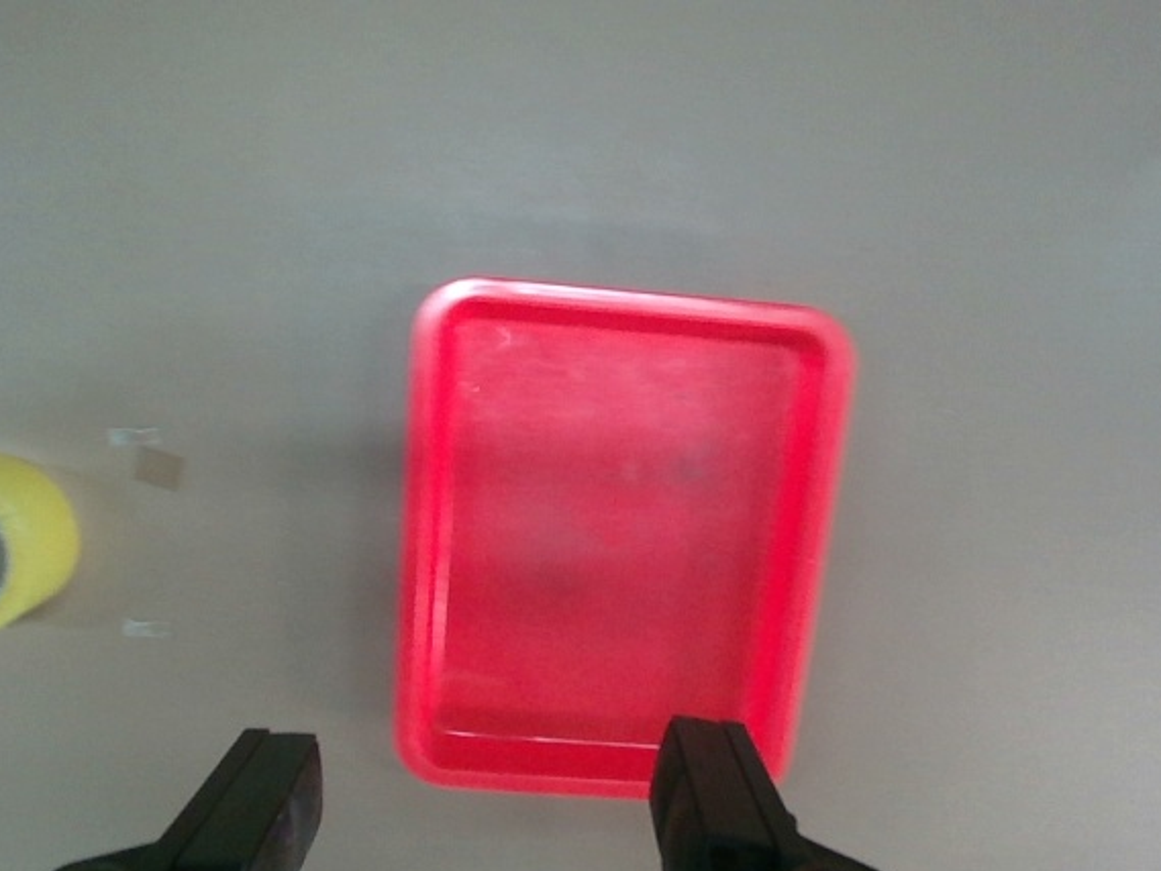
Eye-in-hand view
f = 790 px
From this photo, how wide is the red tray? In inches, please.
10.3 inches.
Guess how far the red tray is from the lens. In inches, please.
20.3 inches.
